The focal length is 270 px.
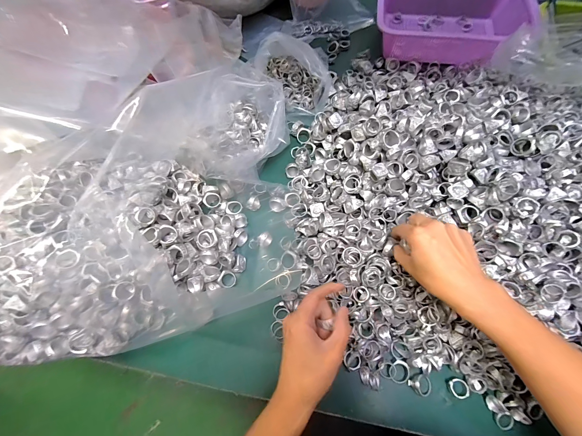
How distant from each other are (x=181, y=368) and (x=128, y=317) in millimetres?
97

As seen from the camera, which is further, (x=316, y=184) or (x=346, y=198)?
(x=316, y=184)

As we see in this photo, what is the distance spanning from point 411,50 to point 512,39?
17.5 cm

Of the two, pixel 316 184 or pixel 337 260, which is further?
pixel 316 184

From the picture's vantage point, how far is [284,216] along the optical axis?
44.4 cm

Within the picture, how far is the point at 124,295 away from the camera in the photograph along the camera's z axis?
361 mm

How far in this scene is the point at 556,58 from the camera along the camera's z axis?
0.489m

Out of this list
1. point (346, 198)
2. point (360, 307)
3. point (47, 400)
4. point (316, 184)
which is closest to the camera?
point (360, 307)

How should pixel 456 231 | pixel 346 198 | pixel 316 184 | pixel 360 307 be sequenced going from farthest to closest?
pixel 316 184, pixel 346 198, pixel 360 307, pixel 456 231

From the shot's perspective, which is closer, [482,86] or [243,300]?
[243,300]

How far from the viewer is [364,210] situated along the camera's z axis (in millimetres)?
397

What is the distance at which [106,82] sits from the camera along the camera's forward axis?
42.2 cm

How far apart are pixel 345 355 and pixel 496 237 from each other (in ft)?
0.788

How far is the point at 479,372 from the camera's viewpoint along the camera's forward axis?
33.5 centimetres

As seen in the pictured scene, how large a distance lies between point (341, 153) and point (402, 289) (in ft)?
0.732

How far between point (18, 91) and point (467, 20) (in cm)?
90.3

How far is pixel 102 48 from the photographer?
1.378 feet

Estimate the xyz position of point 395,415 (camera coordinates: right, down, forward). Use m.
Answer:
(0.129, 0.244, 0.335)

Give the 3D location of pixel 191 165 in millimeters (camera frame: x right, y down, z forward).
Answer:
(-173, -91, 470)

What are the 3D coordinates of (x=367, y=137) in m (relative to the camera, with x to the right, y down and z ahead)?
(0.112, -0.118, 0.398)

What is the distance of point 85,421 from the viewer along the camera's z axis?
3.077ft

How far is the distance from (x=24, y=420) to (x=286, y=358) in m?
1.228

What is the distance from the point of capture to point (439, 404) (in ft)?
1.096
